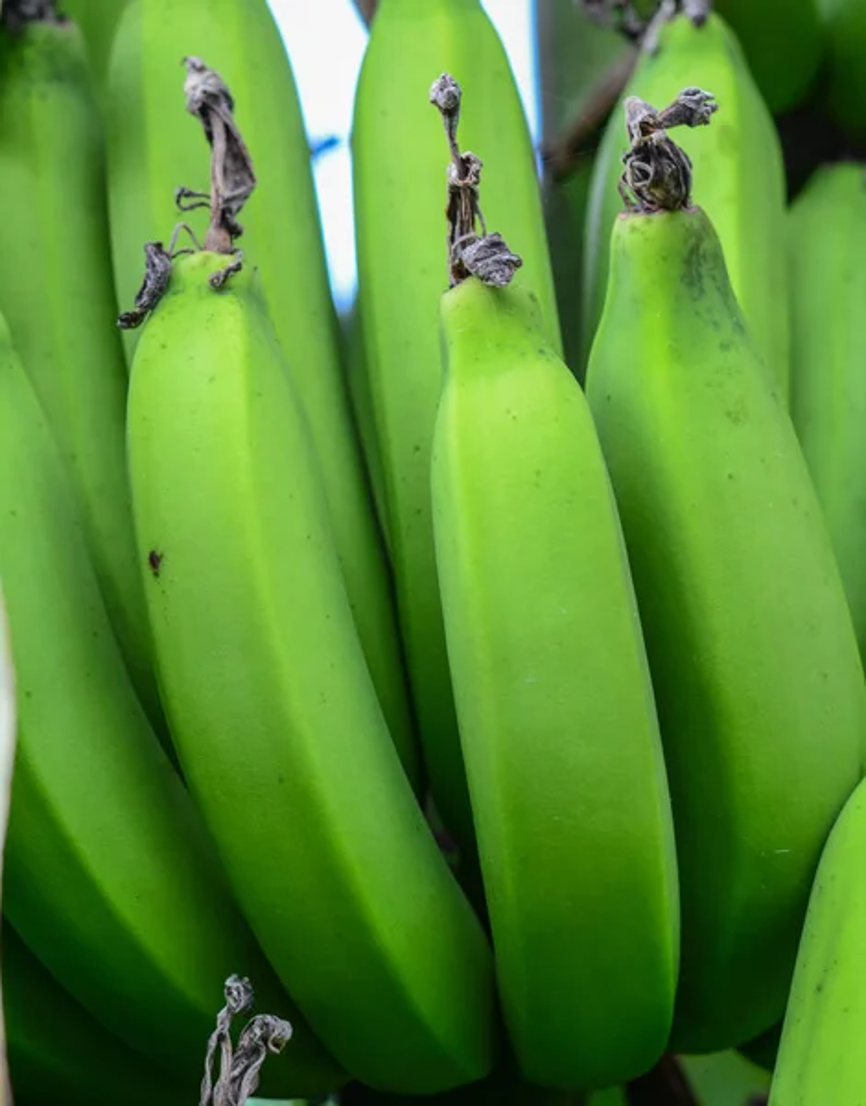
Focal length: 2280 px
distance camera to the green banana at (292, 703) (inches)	14.7
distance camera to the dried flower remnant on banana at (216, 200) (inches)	15.9
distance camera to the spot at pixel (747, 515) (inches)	15.1
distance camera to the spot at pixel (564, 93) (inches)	22.9
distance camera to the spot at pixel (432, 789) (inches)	17.3
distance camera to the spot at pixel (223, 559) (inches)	14.7
